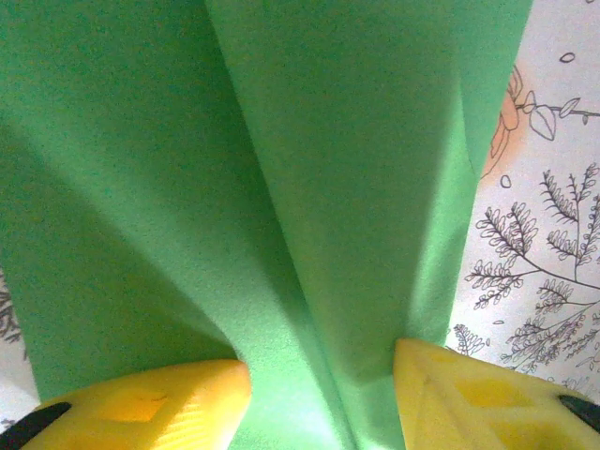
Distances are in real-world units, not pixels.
Query: Next, the distance between the spot at <344, 259> and the spot at <558, 124>.
Result: approximately 5.4 centimeters
Query: How far away from the viewer does the spot at <451, 388> sit?
Result: approximately 6.7 centimeters
Query: how far is it the spot at <149, 326> to the spot at <451, 388>
Result: approximately 5.9 centimeters
Query: Distance between the spot at <72, 337> and the spot at <169, 253> please
Result: approximately 2.3 centimeters
Query: Work out how far the spot at <344, 259> is from the camera's viewpoint.
Result: approximately 8.0 centimeters
Query: Let me know the depth of the spot at <558, 124>.
Result: approximately 7.8 centimeters
